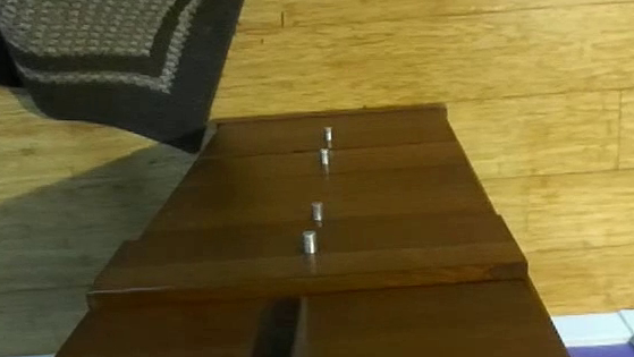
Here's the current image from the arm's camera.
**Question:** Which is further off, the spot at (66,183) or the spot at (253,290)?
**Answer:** the spot at (66,183)

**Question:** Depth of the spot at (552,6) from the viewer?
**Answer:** approx. 4.3 feet

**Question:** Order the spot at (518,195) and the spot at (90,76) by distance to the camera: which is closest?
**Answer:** the spot at (90,76)

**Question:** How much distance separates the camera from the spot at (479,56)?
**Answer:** approx. 4.4 feet

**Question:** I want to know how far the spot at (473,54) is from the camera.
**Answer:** approx. 4.4 feet

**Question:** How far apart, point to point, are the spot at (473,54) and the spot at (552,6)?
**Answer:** approx. 0.5 feet

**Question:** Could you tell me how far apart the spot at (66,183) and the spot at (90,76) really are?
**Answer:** approx. 0.8 feet

